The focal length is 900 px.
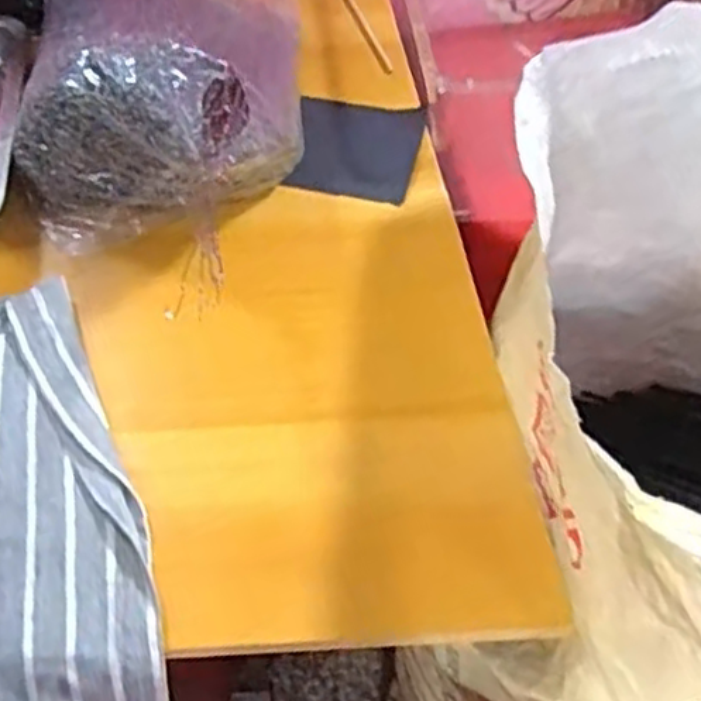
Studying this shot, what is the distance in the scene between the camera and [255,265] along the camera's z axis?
544 millimetres

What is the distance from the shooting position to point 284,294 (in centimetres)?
53.8

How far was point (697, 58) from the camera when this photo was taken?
0.575 meters

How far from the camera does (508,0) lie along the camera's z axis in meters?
0.877

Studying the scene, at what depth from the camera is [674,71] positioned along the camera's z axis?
583 mm

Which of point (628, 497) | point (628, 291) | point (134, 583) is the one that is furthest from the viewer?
point (628, 291)

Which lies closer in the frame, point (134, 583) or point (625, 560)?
point (625, 560)

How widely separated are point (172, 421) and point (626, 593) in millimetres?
239

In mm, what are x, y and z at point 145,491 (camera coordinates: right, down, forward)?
(-107, 73, 462)

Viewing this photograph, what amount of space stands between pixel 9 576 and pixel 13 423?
9.3cm

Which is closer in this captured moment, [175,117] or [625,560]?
[625,560]

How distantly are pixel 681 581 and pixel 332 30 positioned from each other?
0.517 meters

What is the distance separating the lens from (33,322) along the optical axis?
510 mm

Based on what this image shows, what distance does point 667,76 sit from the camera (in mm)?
587

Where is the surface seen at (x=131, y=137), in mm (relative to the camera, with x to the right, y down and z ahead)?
(-132, -129, 528)

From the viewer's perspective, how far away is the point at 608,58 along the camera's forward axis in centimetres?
57.2

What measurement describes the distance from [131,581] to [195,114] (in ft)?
0.861

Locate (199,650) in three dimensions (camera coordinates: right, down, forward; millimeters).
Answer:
(-71, 138, 416)

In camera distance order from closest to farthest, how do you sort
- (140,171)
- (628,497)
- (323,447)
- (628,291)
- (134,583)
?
(628,497)
(134,583)
(323,447)
(140,171)
(628,291)

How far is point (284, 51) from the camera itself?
2.095 feet

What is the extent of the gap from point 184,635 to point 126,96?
30.0 cm

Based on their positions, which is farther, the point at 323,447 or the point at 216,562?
the point at 323,447
